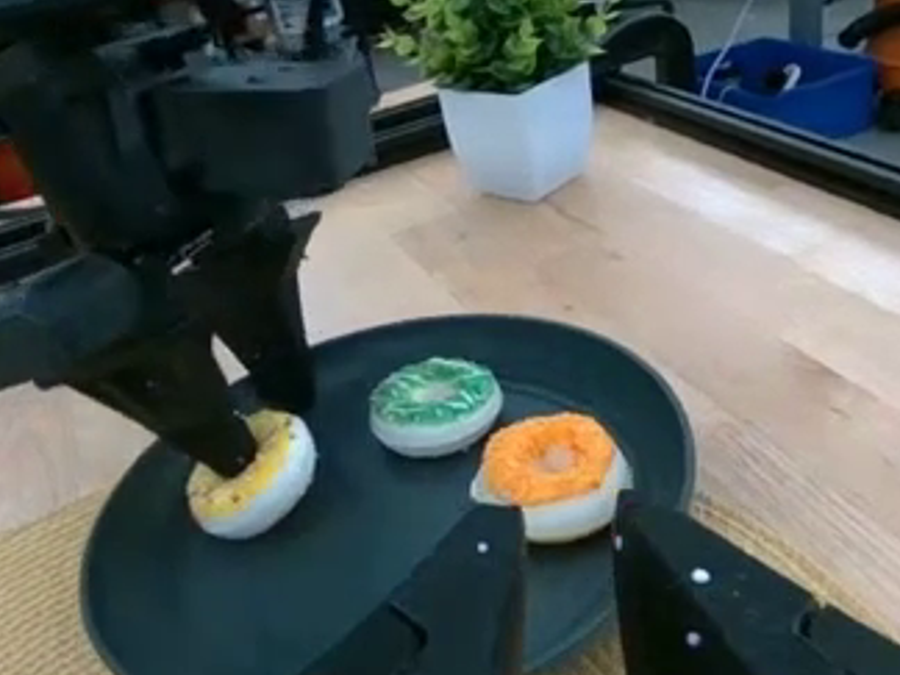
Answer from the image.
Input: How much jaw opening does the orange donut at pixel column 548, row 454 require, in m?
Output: roughly 0.041 m
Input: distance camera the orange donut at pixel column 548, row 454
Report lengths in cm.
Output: roughly 28.6 cm
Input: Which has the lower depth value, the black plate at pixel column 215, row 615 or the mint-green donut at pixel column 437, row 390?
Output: the black plate
